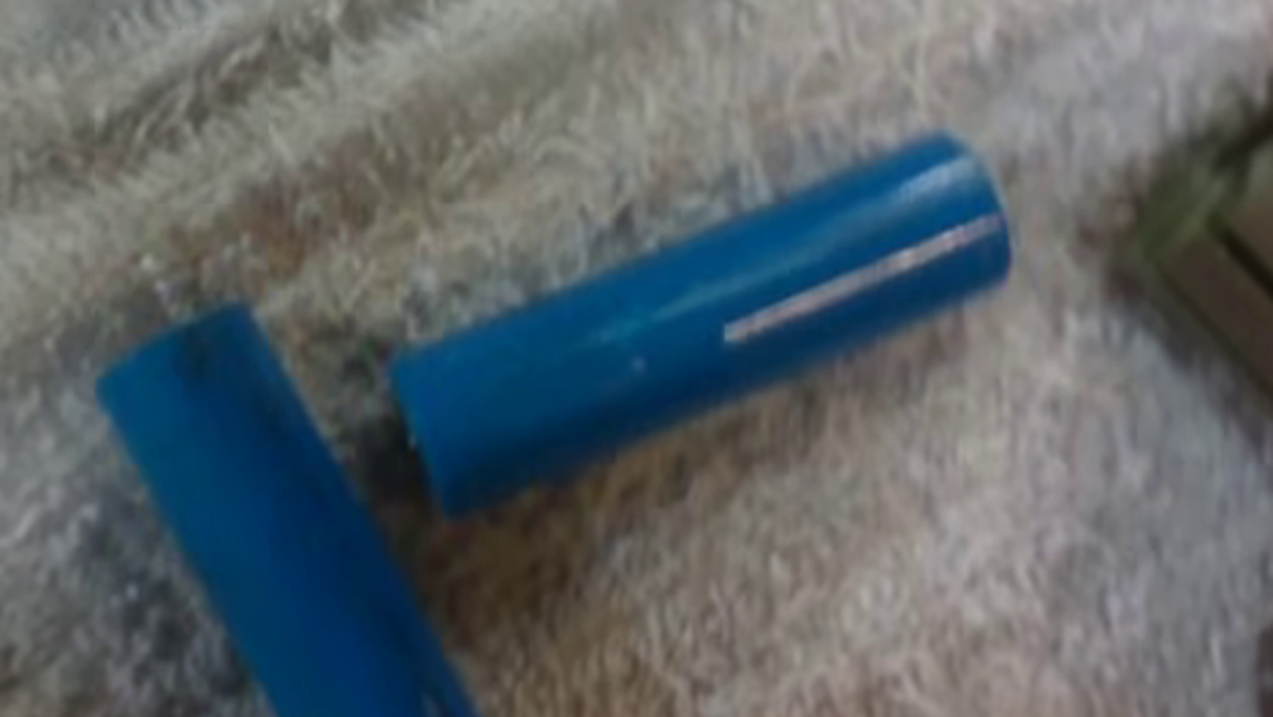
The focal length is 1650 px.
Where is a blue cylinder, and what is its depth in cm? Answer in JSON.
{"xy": [679, 332], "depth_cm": 16.9}
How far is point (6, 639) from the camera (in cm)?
17.5
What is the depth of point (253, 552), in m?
0.165
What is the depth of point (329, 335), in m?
0.180
